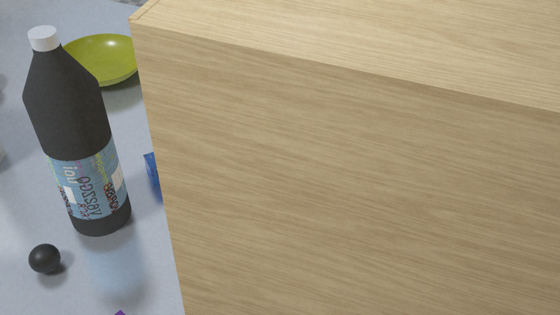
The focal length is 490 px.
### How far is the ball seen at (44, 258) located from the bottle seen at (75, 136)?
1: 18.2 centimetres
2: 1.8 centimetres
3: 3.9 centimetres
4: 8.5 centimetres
1

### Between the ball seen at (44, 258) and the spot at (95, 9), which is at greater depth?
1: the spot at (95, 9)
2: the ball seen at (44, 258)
1

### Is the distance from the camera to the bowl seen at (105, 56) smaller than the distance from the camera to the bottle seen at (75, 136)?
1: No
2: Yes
1

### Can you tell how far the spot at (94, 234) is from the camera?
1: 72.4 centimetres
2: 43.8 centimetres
1

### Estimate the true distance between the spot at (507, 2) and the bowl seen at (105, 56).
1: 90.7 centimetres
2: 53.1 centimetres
1

